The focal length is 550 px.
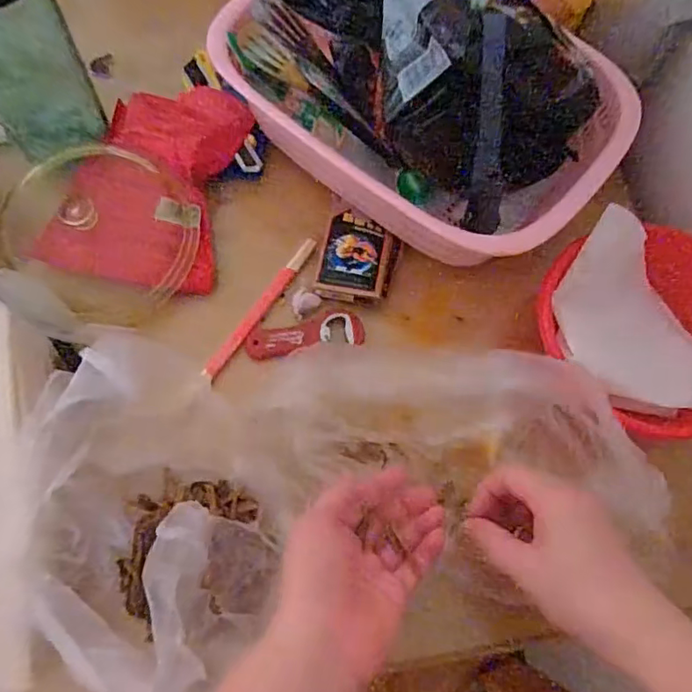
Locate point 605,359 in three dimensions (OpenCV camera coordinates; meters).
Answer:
(0.212, 0.011, 0.448)

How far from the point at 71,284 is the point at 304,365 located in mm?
196

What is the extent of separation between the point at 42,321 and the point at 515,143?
0.401 metres

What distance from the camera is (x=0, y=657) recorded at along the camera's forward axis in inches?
11.68

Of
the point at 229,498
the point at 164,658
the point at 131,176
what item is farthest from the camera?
the point at 131,176

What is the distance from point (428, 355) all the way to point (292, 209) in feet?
0.656

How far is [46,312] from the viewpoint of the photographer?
0.428 metres

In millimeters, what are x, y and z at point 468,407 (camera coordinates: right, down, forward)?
(94, 48, 422)

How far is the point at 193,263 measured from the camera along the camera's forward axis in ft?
1.560

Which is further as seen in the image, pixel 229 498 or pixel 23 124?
pixel 23 124

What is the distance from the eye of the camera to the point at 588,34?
507mm

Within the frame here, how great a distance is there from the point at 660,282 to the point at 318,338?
324 mm

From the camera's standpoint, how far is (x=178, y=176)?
47.0 centimetres

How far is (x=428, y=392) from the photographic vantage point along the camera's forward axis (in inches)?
17.29

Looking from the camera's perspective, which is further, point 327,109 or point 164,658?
point 327,109

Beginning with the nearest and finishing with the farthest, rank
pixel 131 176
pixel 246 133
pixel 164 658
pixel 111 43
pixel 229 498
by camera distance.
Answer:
1. pixel 164 658
2. pixel 229 498
3. pixel 131 176
4. pixel 246 133
5. pixel 111 43

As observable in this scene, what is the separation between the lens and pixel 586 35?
1.672ft

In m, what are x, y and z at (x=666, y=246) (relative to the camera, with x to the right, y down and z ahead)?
(0.292, -0.091, 0.501)

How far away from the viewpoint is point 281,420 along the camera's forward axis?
42.8cm

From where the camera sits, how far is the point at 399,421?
0.433 meters

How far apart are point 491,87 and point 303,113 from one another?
164 millimetres

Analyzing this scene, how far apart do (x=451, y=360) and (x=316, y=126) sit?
9.59 inches
